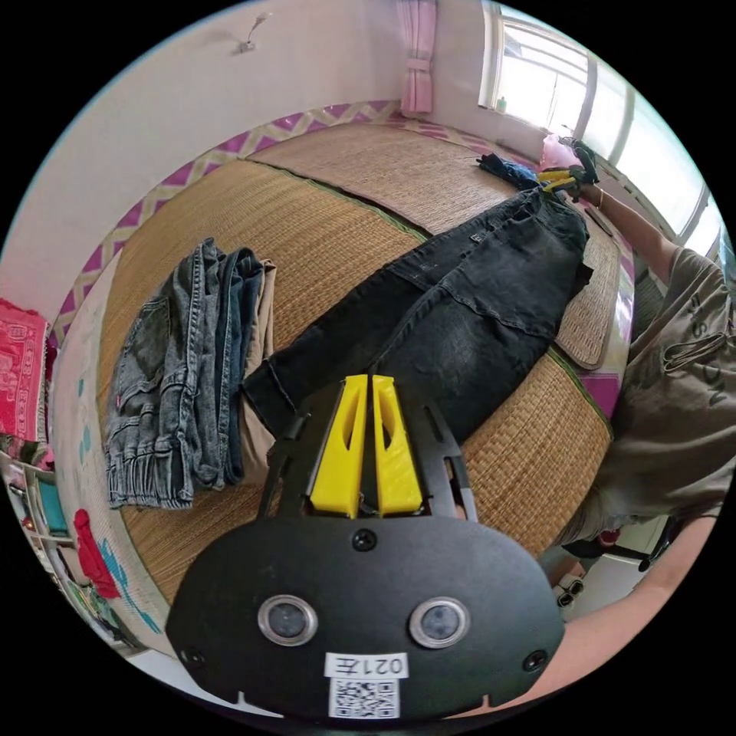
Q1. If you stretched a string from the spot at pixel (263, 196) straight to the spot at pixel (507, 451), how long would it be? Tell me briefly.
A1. approx 92.0 centimetres

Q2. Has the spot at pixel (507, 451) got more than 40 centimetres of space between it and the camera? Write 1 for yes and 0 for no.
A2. 0

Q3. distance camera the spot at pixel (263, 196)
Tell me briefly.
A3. Approximately 51.1 centimetres.

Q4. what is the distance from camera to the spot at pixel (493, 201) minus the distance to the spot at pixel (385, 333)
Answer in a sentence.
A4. The gap is 15.9 centimetres.

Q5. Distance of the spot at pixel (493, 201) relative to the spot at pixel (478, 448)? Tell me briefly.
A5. About 70.4 centimetres apart.

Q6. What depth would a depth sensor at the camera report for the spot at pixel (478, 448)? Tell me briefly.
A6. Estimated at 26.7 centimetres.

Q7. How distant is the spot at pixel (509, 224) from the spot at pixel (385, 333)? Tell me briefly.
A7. Somewhere around 50.0 centimetres.

